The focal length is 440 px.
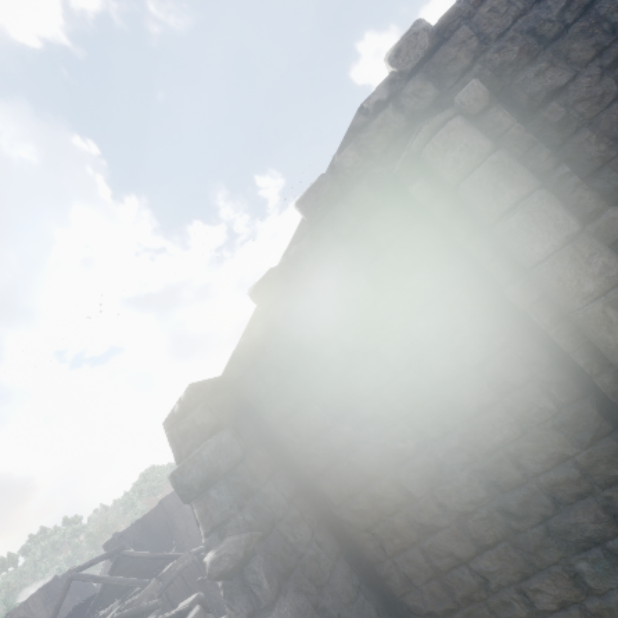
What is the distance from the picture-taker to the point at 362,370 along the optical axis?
6278 millimetres

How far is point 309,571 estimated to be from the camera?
18.5 ft

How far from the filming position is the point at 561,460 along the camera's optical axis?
217 inches

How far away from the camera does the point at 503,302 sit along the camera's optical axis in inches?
221

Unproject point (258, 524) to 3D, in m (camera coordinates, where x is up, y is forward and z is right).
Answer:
(-2.69, 5.51, -0.65)

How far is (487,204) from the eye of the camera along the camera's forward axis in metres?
5.07

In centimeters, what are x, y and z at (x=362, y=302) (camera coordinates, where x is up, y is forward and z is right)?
(9, 621, 72)

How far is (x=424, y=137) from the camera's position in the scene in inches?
207

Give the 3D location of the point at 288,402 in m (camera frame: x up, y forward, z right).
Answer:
(-1.41, 6.71, -0.32)

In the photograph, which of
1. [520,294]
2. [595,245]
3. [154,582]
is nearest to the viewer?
[595,245]

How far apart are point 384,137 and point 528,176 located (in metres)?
1.88

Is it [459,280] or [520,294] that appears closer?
[520,294]

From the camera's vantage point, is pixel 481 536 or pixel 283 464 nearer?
pixel 481 536

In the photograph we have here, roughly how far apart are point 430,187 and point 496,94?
4.39 ft

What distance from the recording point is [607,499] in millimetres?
5382

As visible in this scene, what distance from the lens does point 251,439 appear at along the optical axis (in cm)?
657

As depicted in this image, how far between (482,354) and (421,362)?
74 cm

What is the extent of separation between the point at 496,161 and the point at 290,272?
2.99m

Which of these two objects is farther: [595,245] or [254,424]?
[254,424]

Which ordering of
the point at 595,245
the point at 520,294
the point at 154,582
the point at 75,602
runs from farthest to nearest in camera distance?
the point at 75,602
the point at 154,582
the point at 520,294
the point at 595,245

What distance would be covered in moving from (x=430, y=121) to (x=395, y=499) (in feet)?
16.1

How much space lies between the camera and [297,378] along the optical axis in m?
6.63

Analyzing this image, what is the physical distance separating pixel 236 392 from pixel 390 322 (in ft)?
8.86
